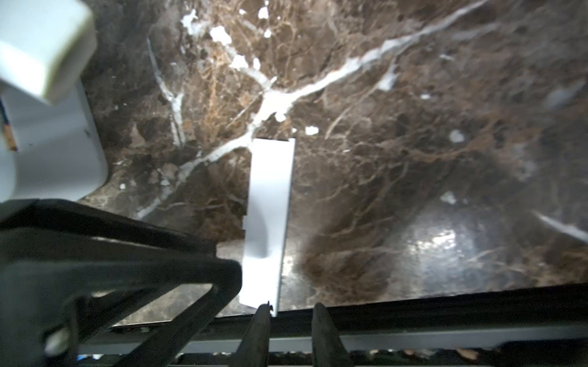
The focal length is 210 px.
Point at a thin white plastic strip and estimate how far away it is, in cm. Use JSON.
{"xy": [272, 153], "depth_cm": 11.9}
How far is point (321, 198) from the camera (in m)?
0.114
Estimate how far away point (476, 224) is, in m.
0.095
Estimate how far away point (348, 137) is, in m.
0.107
